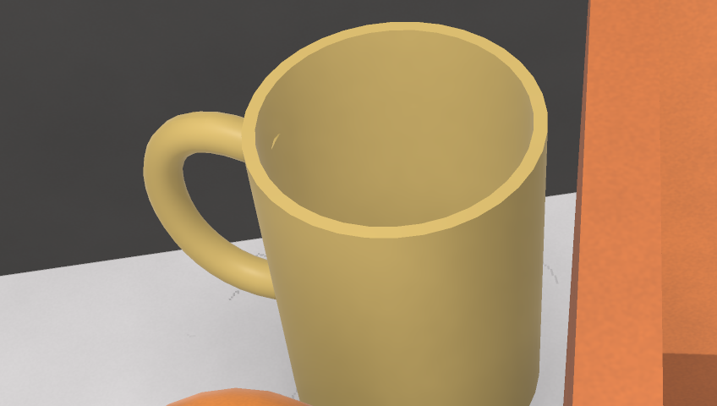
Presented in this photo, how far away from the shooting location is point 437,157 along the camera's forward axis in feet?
1.043

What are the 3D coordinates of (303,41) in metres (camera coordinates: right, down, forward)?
(-0.019, -0.056, 0.428)

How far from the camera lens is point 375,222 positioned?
1.106 feet

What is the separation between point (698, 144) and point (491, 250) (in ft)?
0.189

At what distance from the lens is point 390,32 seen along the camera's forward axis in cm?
28.9

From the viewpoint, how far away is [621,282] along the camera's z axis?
0.446ft

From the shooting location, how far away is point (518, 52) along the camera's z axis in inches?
17.45

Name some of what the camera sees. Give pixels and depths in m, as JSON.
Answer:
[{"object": "mug", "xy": [385, 164], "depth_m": 0.321}]

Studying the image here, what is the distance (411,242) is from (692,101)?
0.214ft

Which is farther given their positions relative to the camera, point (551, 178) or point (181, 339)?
point (551, 178)

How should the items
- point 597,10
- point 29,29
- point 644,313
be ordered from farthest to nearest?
point 29,29
point 597,10
point 644,313

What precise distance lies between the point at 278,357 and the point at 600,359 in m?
0.218

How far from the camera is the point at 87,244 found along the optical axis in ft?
1.615

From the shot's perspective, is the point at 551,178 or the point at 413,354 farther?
the point at 551,178

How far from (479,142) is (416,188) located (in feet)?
0.096

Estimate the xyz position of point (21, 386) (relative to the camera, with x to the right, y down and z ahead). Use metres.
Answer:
(-0.093, 0.051, 0.342)

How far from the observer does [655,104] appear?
0.154 metres

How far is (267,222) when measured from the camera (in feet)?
0.875
